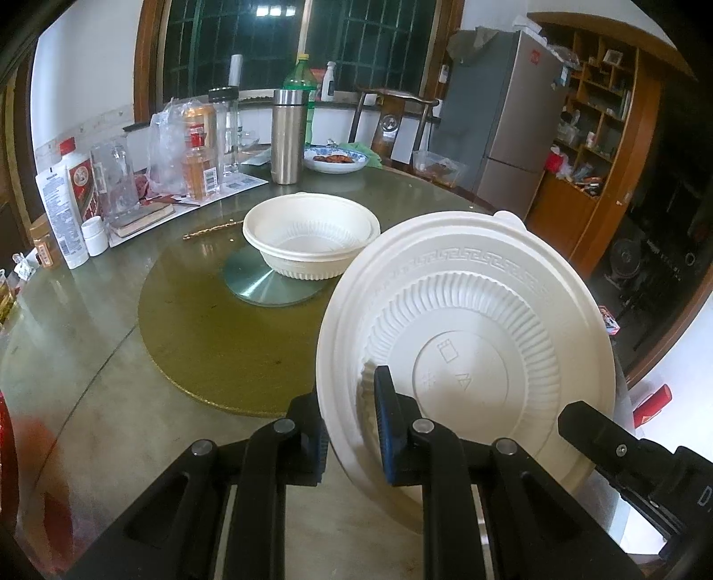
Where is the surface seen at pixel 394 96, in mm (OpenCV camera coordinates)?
(207, -1029, 1086)

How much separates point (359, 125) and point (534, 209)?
1327 mm

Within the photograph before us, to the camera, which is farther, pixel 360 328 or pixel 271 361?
pixel 271 361

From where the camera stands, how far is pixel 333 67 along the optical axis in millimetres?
1109

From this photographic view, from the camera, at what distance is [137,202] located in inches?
14.26

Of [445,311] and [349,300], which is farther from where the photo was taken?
[445,311]

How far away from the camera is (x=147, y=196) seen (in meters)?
0.40

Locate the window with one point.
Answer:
[276,48]

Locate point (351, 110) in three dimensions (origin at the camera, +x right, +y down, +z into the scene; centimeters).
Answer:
(-1.2, -113.8, 135.3)

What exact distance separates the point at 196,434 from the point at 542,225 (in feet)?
6.95

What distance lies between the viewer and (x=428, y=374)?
0.13 meters

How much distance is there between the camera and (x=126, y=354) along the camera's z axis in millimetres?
206

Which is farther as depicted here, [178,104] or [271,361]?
[178,104]

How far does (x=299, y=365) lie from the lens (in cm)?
21.7

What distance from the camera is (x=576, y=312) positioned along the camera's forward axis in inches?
4.33

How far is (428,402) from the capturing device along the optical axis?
12.6 cm

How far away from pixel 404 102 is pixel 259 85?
2.792 feet

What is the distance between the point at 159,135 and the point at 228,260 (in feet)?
0.98
